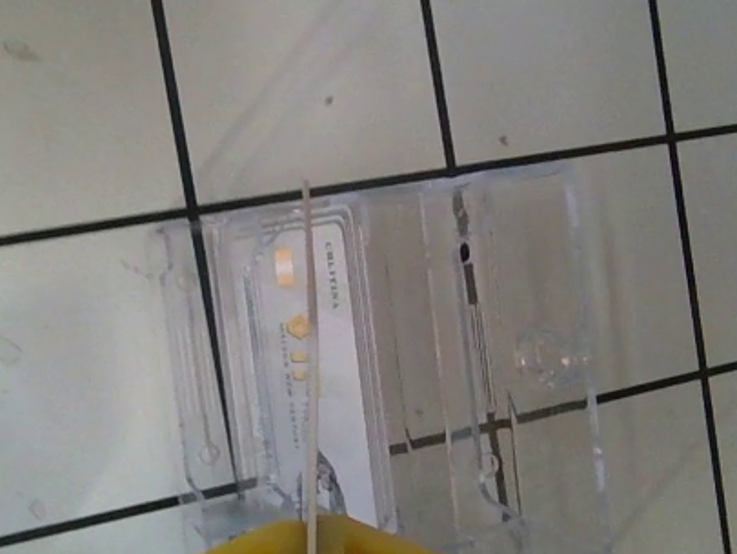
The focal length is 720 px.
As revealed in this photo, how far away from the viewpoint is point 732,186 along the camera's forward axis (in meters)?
0.322

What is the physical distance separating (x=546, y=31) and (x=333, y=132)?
3.84 inches

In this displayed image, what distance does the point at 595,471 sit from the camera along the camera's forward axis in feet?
0.988

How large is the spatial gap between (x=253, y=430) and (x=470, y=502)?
9.1cm

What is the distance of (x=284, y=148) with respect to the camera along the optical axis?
0.849ft

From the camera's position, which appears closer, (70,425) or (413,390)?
(70,425)

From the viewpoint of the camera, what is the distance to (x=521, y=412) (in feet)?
0.950

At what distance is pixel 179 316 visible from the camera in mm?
246

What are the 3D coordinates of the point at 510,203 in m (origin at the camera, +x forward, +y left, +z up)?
(0.288, -0.054, 0.029)

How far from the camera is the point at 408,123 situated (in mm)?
274

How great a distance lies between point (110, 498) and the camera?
239mm

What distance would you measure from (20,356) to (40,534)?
0.061 m

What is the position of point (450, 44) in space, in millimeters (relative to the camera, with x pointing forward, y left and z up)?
(280, -30, 88)

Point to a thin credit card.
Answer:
(301, 374)

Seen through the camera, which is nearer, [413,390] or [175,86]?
[175,86]

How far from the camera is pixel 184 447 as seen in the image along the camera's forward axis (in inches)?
9.72

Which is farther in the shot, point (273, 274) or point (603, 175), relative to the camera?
point (603, 175)

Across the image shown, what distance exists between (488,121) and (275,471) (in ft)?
0.505
